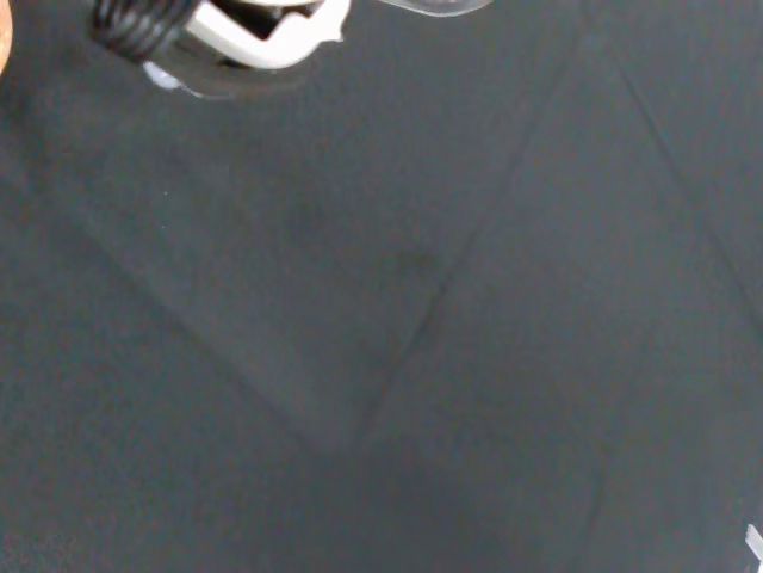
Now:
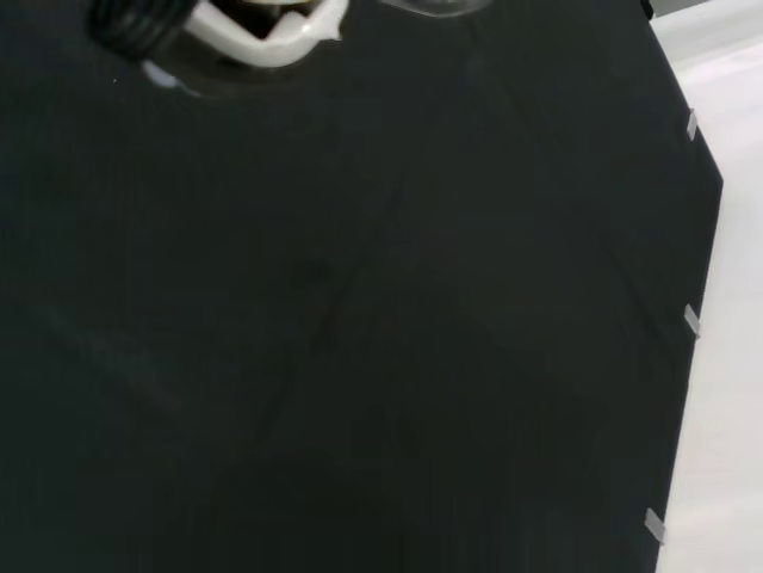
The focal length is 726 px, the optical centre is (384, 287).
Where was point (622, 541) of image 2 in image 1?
[726, 558]
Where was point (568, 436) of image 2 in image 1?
[673, 445]
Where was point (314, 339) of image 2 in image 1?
[419, 332]
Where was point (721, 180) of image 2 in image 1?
out of view
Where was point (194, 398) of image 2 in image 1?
[303, 387]
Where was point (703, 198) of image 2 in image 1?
out of view
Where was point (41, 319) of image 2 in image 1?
[159, 301]
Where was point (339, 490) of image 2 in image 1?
[441, 489]
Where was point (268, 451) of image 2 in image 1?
[373, 445]
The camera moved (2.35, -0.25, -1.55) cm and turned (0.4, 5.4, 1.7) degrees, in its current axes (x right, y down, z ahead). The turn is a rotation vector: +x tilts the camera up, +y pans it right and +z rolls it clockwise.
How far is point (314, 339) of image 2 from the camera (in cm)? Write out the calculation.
In image 1: (419, 332)
Lens distortion: small
Without the rotation = (419, 332) rotated by (-0.4, -5.4, -1.7) degrees = (352, 337)
Disparity in x = 352 - 314 = 38 px
Pixels from centre = 352 - 384 = -32 px
Depth = (focal length * move right - pixels from centre * move ahead) / disparity = (726 * 2.35 - (-32) * (-1.55)) / 38 = (1706.1 - 49.6) / 38 = 1656.5 / 38 = 43.6 cm
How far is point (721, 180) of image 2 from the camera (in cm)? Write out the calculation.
In image 1: out of view, so can't triangulate
Depth ~ 103.2 cm
